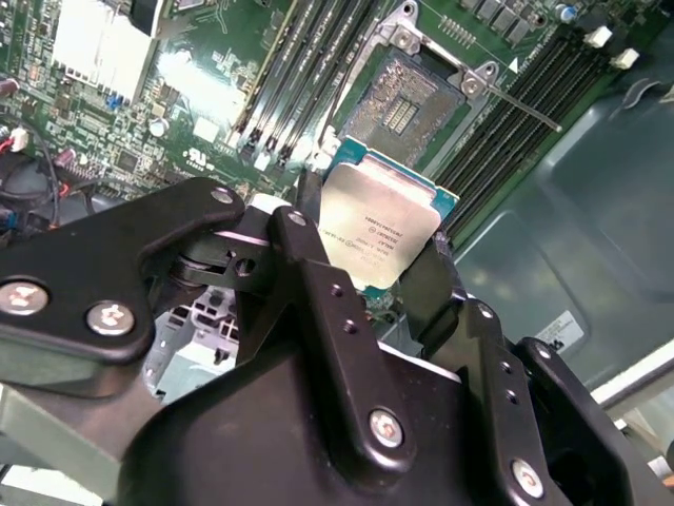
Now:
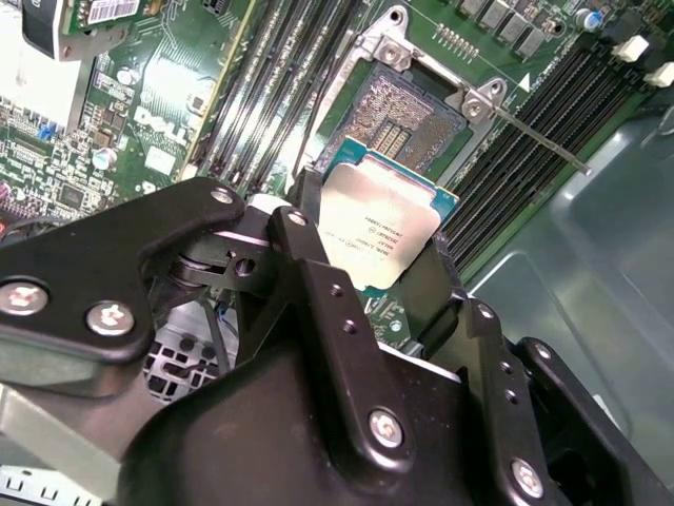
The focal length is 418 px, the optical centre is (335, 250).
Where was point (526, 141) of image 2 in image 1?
[514, 114]
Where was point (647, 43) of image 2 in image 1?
[610, 32]
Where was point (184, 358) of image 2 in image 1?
[214, 312]
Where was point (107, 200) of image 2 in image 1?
[158, 165]
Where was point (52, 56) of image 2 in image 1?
[148, 34]
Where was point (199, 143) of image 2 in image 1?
[241, 114]
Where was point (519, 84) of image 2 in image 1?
[509, 67]
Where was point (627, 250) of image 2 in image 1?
[594, 200]
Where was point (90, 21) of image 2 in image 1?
[179, 8]
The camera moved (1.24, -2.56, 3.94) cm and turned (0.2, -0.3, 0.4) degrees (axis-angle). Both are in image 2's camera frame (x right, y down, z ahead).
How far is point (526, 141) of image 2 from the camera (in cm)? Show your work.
Same point in image 1: (514, 114)
Lens distortion: small
Without the rotation = (514, 114) rotated by (-0.2, 0.3, -0.4) degrees = (515, 114)
Parallax in y = 114 - 141 = -27 px
Pixels from centre = 114 - 250 = -136 px
Depth = (focal length × move down - pixels from centre × move ahead) / parallax = (418 × (-2.56) - (-136) × 3.94) / (-27) = (-1070.08 - (-535.84)) / (-27) = -534.24 / (-27) = 19.8 cm
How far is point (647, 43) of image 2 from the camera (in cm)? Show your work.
Same point in image 1: (610, 32)
Lens distortion: small
Without the rotation = (610, 32) rotated by (-0.2, 0.3, -0.4) degrees = (611, 31)
Parallax in x = 611 - 647 = -36 px
Pixels from centre = 611 - 335 = 276 px
Depth = (focal length × move right - pixels from centre × move ahead) / parallax = (418 × 1.24 - 276 × 3.94) / (-36) = (518.32 - 1087.44) / (-36) = -569.12 / (-36) = 15.8 cm
